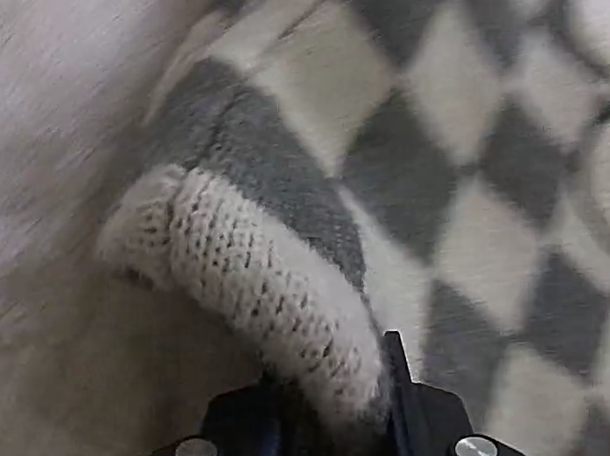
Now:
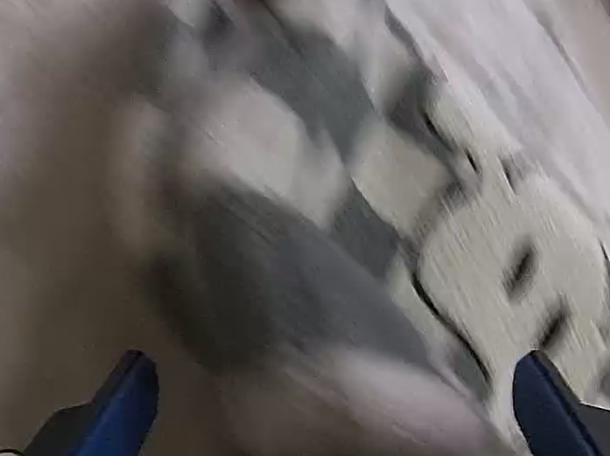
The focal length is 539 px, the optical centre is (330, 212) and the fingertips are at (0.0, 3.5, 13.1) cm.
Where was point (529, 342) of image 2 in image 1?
out of view
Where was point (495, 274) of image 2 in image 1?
out of view
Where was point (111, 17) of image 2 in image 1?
out of view
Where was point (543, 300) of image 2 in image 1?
out of view
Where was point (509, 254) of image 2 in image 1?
out of view
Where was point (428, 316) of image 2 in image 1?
[591, 240]
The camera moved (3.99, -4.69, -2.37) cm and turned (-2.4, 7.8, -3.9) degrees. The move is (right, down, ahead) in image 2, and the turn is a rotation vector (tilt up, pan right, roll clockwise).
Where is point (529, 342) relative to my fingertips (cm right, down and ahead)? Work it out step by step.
In image 1: out of view, so can't triangulate
Depth by eye: about 30.4 cm
Right of the camera: about 12.0 cm
Down from the camera: about 7.9 cm
From the fingertips = (right, down, depth) - fingertips = (12.0, 7.9, 30.4) - (0.0, 3.5, 13.1) = (12.0, 4.4, 17.3) cm
Would closing now pinch that exact spot? no
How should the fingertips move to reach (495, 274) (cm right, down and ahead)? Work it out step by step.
In image 1: out of view, so can't triangulate
Depth by eye: about 29.7 cm
Right of the camera: about 9.4 cm
Down from the camera: about 3.6 cm
From the fingertips = (right, down, depth) - fingertips = (9.4, 3.6, 29.7) - (0.0, 3.5, 13.1) = (9.4, 0.1, 16.6) cm
Would closing now pinch that exact spot? no
